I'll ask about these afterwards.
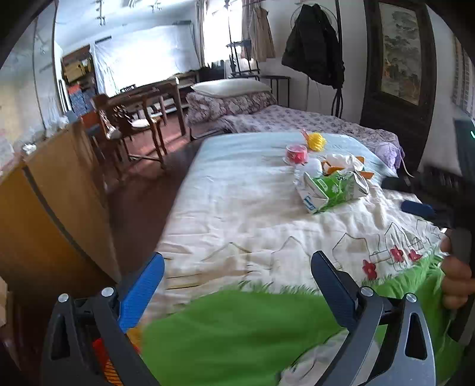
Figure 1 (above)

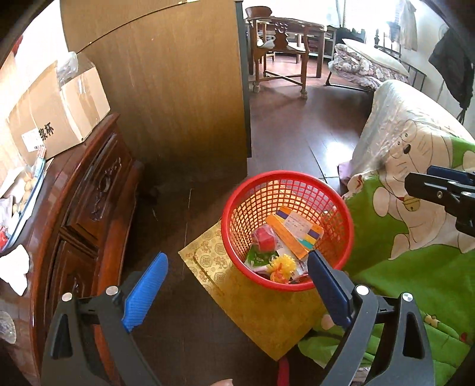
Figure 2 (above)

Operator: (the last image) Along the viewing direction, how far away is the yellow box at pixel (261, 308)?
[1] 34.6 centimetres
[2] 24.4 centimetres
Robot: 1
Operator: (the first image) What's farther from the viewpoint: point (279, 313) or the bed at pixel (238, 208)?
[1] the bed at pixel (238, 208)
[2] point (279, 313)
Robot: 1
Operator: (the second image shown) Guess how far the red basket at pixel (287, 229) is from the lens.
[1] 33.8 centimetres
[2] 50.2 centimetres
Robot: 1
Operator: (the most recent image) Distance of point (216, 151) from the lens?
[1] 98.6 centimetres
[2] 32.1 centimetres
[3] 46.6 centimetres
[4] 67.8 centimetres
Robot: 4
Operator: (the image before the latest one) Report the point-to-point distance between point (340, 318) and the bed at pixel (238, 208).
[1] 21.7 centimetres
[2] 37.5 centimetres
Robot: 1
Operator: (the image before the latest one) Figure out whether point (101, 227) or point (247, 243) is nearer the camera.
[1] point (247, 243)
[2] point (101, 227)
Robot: 1
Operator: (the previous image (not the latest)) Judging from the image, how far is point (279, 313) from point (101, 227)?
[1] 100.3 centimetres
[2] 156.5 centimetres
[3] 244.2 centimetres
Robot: 1
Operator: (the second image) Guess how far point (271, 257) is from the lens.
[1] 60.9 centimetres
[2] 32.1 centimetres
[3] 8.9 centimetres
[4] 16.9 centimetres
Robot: 2
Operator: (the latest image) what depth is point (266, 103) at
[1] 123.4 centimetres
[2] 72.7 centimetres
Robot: 1
